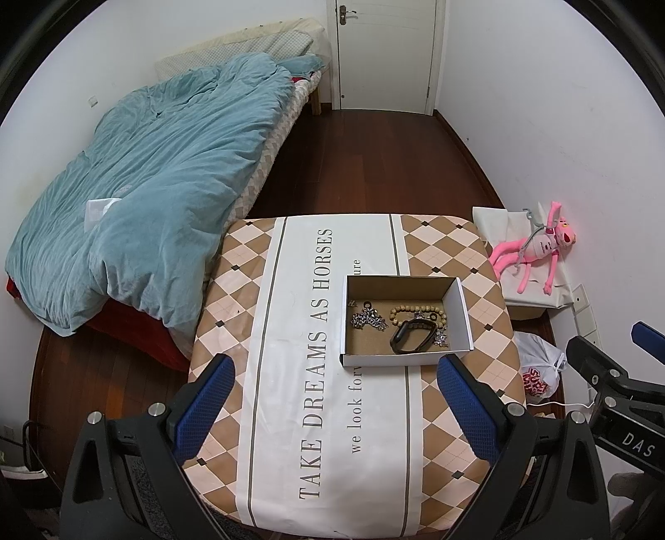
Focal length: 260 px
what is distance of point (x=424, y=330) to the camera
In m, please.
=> 0.39
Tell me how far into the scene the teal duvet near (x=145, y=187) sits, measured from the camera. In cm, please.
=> 38
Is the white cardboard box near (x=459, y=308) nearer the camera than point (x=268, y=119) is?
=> Yes.
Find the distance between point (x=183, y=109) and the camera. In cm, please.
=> 95
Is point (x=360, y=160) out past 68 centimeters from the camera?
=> Yes.
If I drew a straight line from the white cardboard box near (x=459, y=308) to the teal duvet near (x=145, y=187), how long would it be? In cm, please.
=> 61
